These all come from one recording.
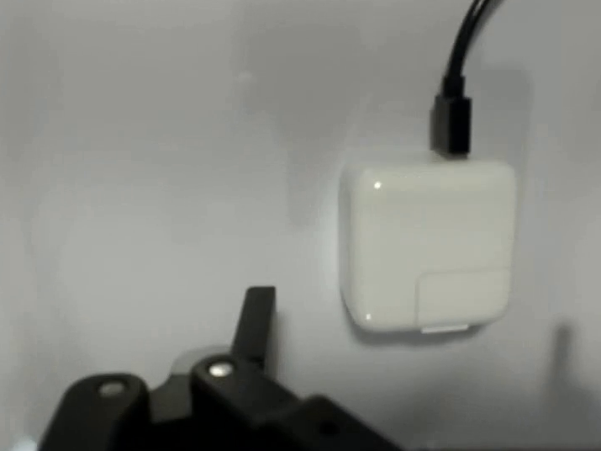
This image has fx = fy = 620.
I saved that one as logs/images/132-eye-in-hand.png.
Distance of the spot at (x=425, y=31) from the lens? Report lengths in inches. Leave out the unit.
6.9
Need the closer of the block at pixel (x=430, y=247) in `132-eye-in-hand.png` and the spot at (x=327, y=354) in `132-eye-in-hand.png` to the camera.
block at pixel (x=430, y=247) in `132-eye-in-hand.png`
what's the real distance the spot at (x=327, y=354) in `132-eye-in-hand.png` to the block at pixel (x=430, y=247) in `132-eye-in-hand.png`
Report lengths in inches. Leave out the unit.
2.3
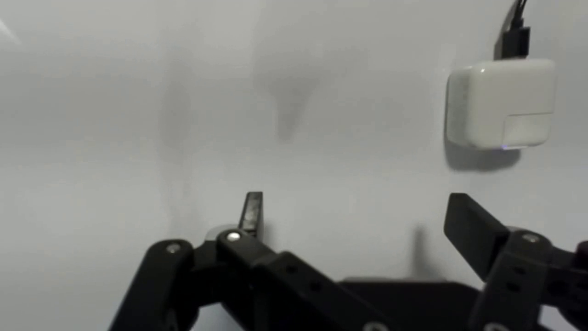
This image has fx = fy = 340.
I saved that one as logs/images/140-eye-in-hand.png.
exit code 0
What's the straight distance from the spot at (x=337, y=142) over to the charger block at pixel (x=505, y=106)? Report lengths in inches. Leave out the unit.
3.5
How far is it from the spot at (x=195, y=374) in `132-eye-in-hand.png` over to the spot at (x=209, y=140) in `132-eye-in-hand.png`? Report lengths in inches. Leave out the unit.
3.3
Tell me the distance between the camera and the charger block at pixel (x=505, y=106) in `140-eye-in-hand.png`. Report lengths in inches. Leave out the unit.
7.0
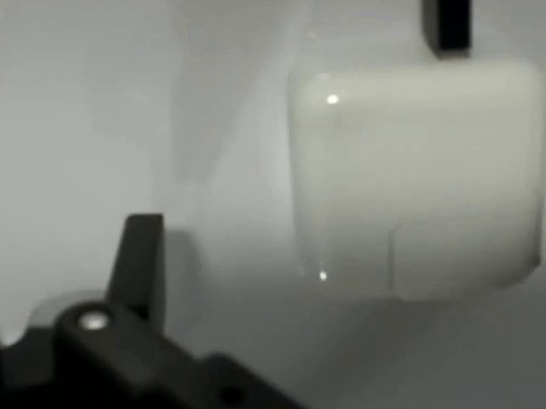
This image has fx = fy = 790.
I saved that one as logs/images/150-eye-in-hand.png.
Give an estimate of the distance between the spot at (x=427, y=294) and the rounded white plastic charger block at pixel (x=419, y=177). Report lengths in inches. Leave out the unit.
1.0
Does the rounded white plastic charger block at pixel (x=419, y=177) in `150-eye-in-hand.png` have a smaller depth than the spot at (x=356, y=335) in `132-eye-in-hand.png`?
Yes
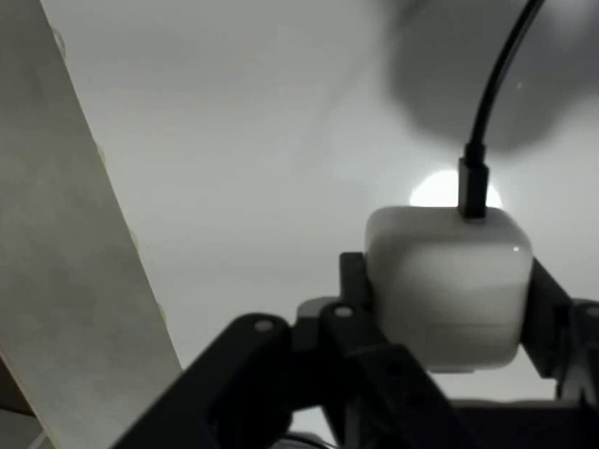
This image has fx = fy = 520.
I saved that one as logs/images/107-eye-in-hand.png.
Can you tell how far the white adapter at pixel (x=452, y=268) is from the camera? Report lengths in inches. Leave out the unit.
5.3
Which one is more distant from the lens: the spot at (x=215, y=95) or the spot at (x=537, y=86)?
spot at (x=215, y=95)
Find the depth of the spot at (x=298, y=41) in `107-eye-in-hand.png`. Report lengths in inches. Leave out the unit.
8.0
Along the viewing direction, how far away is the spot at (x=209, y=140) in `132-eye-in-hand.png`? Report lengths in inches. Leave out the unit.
7.0
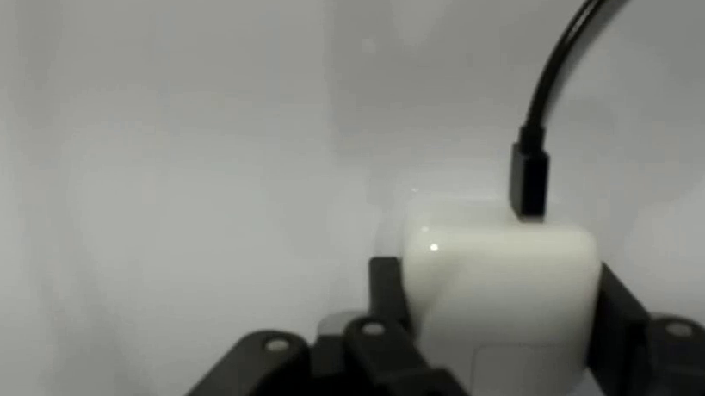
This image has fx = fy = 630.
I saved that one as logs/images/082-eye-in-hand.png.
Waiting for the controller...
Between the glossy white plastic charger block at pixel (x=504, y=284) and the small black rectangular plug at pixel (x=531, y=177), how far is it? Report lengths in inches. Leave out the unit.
1.0
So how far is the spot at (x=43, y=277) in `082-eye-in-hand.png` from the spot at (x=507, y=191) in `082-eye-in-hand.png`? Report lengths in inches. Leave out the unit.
5.1
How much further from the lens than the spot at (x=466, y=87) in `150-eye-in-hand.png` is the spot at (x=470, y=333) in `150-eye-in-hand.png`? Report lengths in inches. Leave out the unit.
2.2
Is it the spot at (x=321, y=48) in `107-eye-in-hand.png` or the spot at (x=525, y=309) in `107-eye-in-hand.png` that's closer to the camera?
spot at (x=525, y=309) in `107-eye-in-hand.png`
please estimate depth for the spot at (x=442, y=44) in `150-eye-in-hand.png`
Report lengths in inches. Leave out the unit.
5.8
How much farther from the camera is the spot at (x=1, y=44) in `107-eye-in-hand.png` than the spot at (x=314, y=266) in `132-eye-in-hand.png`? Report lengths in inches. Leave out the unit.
39.8
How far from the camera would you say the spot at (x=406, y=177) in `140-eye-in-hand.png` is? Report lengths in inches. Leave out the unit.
8.3
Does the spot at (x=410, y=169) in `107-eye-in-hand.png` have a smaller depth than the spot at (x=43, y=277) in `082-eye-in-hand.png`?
No
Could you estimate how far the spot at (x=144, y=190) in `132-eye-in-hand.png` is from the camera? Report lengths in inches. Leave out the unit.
7.1
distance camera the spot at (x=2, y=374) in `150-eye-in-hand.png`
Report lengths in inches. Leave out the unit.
4.3
